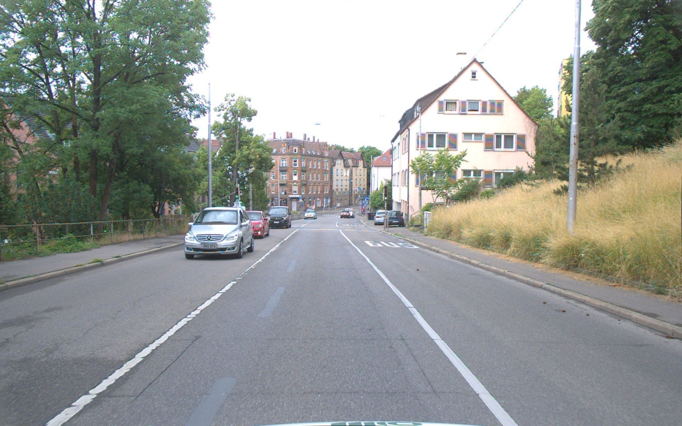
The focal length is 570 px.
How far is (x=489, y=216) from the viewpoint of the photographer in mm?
24225

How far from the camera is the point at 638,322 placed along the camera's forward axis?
8384 mm

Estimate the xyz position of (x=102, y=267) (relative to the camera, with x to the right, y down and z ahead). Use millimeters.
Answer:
(-6866, 1569, 16146)

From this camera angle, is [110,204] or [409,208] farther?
[409,208]

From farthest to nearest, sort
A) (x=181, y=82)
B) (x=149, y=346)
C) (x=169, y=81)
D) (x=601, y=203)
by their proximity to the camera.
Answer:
(x=181, y=82) > (x=169, y=81) > (x=601, y=203) > (x=149, y=346)

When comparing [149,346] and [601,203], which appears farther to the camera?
[601,203]

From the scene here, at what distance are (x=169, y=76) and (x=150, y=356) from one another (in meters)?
21.9

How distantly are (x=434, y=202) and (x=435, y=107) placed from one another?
10.1 metres

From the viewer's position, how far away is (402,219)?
51.5 metres

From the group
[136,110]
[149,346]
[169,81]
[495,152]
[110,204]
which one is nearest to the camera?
[149,346]

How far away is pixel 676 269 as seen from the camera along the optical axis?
10.0 metres

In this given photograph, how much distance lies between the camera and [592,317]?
8761 mm

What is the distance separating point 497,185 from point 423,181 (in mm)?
8982

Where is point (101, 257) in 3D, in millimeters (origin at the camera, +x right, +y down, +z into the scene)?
(-7674, 1424, 17912)

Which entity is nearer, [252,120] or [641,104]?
[641,104]

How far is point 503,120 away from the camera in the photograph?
158ft

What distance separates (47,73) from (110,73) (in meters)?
4.84

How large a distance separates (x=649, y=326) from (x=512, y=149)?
137 feet

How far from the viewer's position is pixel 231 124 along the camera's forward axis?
2410 inches

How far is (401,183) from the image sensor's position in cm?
5830

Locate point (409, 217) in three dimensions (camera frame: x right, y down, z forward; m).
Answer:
(5.32, 0.65, 48.51)

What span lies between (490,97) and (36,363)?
46.1 metres

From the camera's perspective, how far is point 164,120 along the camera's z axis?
30428mm
